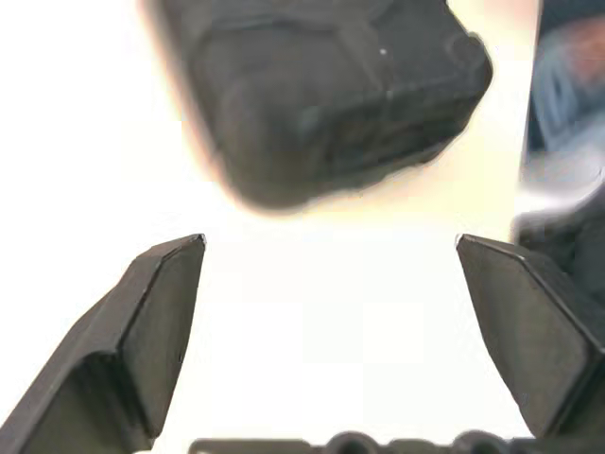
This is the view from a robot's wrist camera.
closer to camera: the case at (x=326, y=90) or point (x=512, y=292)?
A) point (x=512, y=292)
B) the case at (x=326, y=90)
=> A) point (x=512, y=292)
How far away from the viewer does point (x=425, y=22) sit?
A) 17.5 centimetres
B) 36.7 centimetres
=> A) 17.5 centimetres
If you measured from the camera, would point (x=267, y=19) or point (x=189, y=317) be closer?
A) point (x=267, y=19)
B) point (x=189, y=317)
=> B) point (x=189, y=317)
Could you estimate how far point (x=194, y=95) is from the camera?
A) 35.1 centimetres
B) 17.3 centimetres
C) 8.6 centimetres
=> B) 17.3 centimetres
How far away does point (x=146, y=253) sit from the point where this was shot?
A) 12.4 centimetres
B) 8.0 centimetres
=> B) 8.0 centimetres
camera to point (x=317, y=100) distance pls
A) 9.3 centimetres
B) 14.6 centimetres
=> B) 14.6 centimetres
